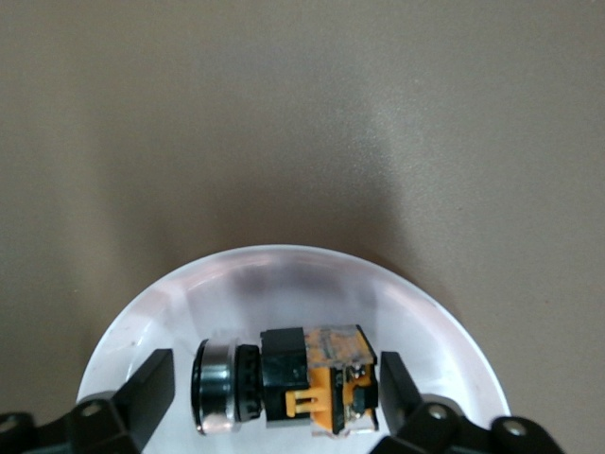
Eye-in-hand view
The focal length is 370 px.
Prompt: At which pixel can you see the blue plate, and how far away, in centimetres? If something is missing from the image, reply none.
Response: none

Prompt: Range to pixel (236, 254) (centimetres)? Reply in plain English.
Response: Around 15.2 centimetres.

Prompt: Given pixel (503, 271) and the orange switch, return the one closer to the camera. Reply in plain English. If something is missing from the image, reply none.
Response: The orange switch, it seems.

